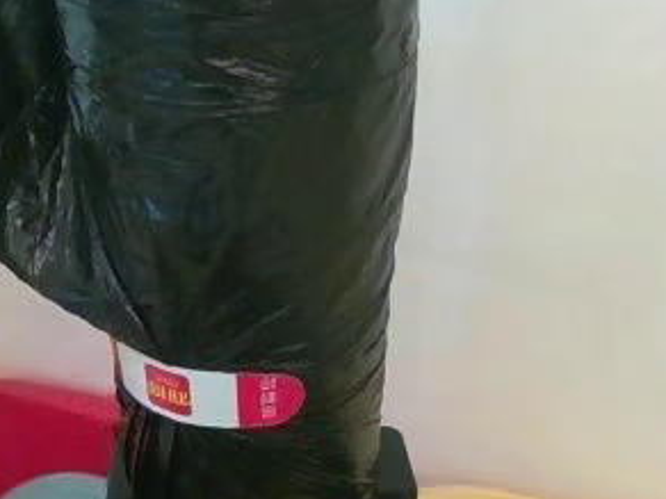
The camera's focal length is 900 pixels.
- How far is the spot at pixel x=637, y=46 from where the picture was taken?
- 0.264m
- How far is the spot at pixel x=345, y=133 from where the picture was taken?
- 0.106m
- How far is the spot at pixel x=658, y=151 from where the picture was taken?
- 0.272m
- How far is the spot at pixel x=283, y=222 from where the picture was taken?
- 0.110m
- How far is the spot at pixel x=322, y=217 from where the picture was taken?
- 0.112m
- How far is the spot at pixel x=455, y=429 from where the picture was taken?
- 0.349m
